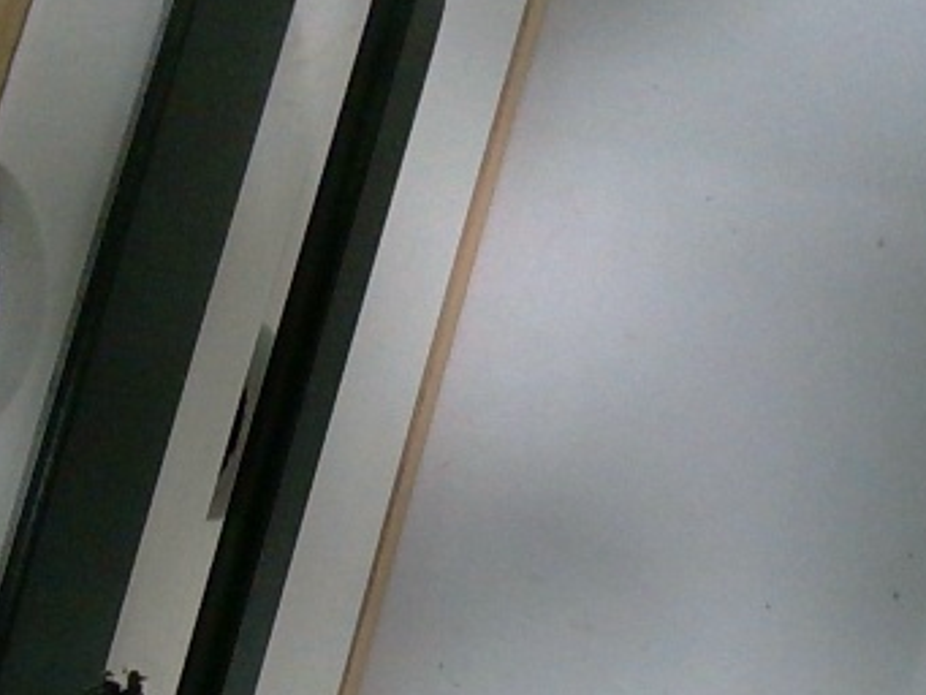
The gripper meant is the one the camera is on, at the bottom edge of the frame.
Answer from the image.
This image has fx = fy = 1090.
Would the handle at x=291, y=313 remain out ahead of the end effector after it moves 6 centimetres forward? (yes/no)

Yes

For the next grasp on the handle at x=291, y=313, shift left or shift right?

Left

